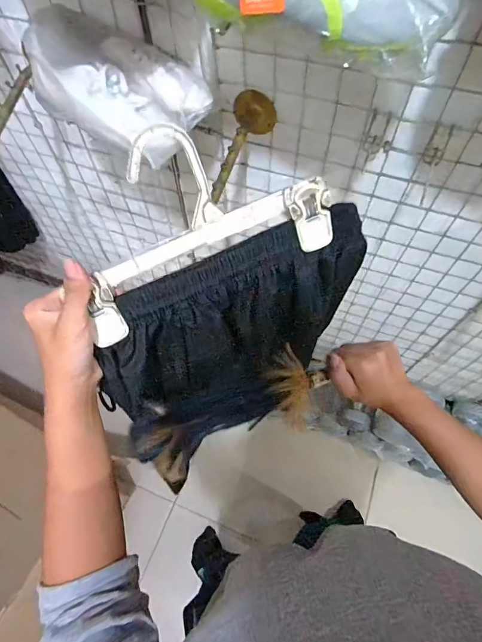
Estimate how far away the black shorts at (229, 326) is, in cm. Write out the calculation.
Edges: (95, 351), (364, 257)
Physical size parallel to the image plane ≈ 29.4 cm
Apparent size = √((364 − 95)² + (351 − 257)²) = 285 px
Focal length ≈ 380 px
Depth = focal length × physical size / apparent size = 380 × 29.4 / 285 = 39.2 cm
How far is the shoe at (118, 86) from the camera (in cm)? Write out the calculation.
Edges: (22, 36), (199, 123)
Physical size parallel to the image plane ≈ 27.6 cm
Apparent size = √((199 − 22)² + (123 − 36)²) = 197 px
Depth = focal length × physical size / apparent size = 380 × 27.6 / 197 = 53.2 cm
